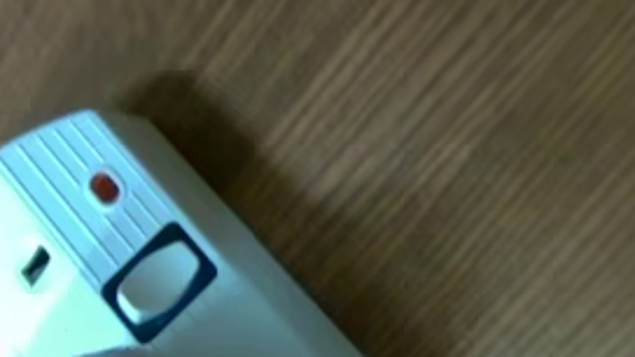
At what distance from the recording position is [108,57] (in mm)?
187

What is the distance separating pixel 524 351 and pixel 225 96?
0.275 ft

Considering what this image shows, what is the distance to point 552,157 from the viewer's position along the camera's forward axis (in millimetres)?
135

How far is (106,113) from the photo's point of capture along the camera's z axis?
16.9cm

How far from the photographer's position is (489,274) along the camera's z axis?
0.14 m

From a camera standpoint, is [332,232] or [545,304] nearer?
[545,304]

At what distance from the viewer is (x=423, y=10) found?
0.487ft

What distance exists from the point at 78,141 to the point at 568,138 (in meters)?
0.10

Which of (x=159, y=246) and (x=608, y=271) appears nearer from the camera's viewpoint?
(x=608, y=271)

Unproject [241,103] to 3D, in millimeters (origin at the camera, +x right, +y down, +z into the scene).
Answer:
(-16, -16, 168)

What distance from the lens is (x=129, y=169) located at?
16.0cm

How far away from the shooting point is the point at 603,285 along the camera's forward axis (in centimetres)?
12.8

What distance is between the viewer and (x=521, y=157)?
137 millimetres

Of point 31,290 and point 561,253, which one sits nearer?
point 561,253

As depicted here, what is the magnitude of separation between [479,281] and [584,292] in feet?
0.07

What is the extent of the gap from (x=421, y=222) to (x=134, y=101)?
0.08 meters

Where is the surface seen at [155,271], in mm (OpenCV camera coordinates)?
(-31, 18, 149)
